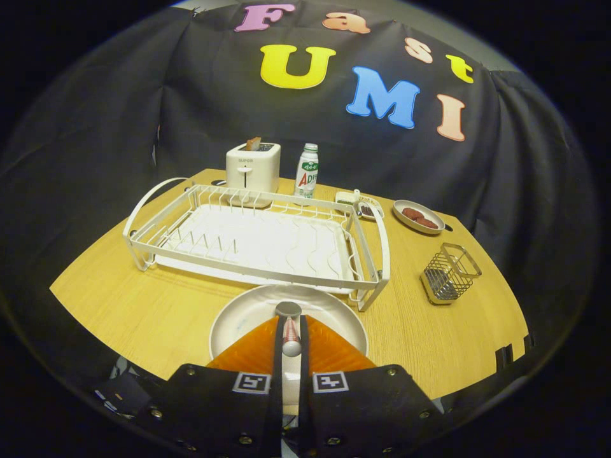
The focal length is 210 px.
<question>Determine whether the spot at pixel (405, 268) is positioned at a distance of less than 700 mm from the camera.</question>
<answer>yep</answer>
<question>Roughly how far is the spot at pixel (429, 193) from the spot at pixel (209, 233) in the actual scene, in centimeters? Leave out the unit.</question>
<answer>96.3</answer>
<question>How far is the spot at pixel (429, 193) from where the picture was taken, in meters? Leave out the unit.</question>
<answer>0.883</answer>
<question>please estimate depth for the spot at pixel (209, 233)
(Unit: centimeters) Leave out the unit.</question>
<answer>42.2</answer>
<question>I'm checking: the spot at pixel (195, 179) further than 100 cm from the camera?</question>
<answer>nope</answer>
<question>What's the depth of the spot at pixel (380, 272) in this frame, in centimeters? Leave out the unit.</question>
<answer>27.5</answer>
